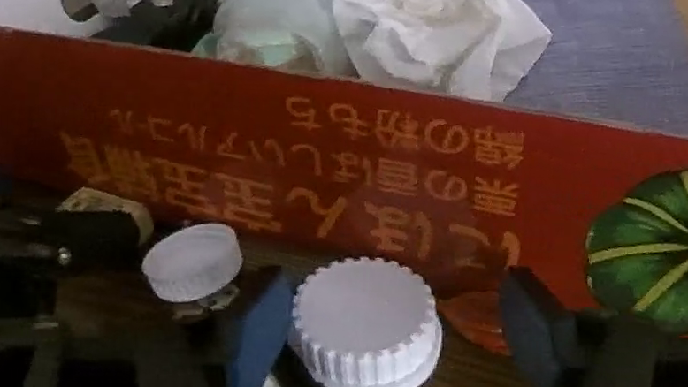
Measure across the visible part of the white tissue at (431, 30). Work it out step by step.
Actual span ≈ 7.3 cm
Edges: (335, 16), (544, 48)
Span in the image = √((544 − 335)² + (48 − 16)²) = 211 px
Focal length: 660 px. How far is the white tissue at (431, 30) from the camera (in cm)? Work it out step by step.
Depth = focal length × actual span ÷ span in the image = 660 × 7.3 ÷ 211 = 22.8 cm
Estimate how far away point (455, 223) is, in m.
0.17
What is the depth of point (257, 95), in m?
0.17
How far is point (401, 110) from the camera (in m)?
0.15
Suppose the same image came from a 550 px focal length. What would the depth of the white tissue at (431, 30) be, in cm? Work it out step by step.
Depth = focal length × actual span ÷ span in the image = 550 × 7.3 ÷ 211 = 19.0 cm
